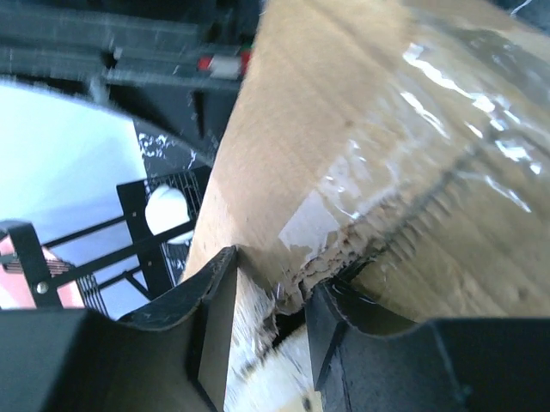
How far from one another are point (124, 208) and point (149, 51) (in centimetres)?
53.5

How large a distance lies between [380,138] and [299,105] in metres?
0.03

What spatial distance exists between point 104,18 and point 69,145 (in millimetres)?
570

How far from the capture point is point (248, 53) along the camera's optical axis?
117 millimetres

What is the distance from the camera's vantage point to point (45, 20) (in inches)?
3.80

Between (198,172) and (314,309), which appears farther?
(198,172)

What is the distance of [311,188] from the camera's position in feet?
0.34

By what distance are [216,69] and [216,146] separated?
0.06 metres

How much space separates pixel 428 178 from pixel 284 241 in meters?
0.05

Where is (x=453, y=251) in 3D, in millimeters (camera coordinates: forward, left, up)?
(79, -42, -10)

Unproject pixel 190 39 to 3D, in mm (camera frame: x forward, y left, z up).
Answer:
(102, 26, 52)

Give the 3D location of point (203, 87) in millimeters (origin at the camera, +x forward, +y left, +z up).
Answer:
(124, 27, 45)

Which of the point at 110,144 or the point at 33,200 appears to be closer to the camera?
the point at 33,200

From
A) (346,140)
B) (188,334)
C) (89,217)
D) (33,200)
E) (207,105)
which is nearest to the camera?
(188,334)

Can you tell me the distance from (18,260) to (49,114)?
0.38 meters

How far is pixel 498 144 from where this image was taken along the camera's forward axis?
6.9cm

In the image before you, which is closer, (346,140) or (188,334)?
(188,334)

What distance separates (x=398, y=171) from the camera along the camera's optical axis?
8.3 cm

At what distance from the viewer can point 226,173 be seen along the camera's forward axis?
13.3 centimetres

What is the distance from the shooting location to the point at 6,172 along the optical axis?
51.7 cm

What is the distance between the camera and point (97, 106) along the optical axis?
137mm

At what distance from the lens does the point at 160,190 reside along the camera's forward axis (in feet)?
1.72

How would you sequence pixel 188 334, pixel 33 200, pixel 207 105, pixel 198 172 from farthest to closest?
pixel 33 200 → pixel 198 172 → pixel 207 105 → pixel 188 334
